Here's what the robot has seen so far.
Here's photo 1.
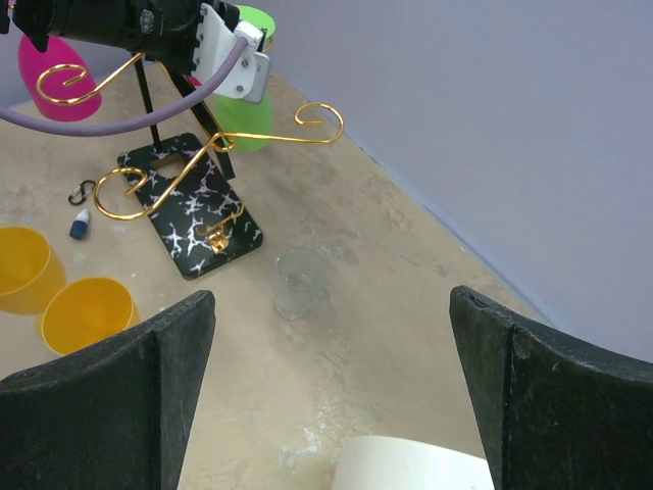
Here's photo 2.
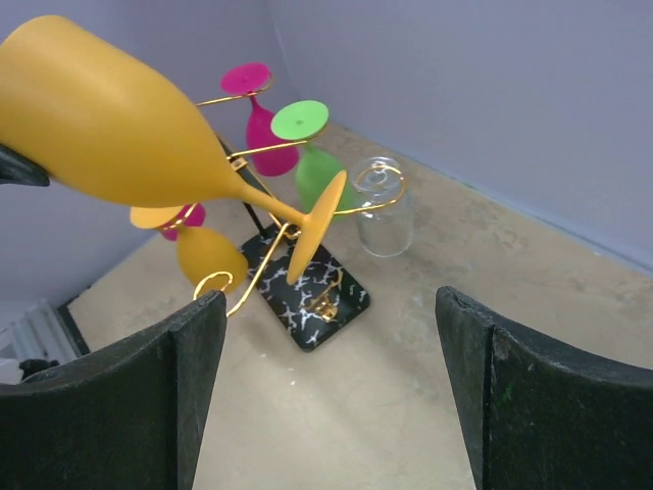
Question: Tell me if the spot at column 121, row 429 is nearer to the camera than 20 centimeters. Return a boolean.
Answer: true

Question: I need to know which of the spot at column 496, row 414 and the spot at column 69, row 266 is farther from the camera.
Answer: spot at column 69, row 266

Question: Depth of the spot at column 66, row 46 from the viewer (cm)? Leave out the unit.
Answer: 18.6

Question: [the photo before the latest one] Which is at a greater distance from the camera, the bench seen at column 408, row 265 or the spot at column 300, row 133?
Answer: spot at column 300, row 133

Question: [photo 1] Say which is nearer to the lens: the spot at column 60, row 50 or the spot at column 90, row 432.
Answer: spot at column 90, row 432

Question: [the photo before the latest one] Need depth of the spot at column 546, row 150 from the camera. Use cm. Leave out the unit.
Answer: 55.6

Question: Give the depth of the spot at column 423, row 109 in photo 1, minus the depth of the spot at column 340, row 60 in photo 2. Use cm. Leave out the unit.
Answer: -14.1

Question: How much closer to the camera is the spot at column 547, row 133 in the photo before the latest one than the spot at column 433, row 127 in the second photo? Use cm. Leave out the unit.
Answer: 20.3

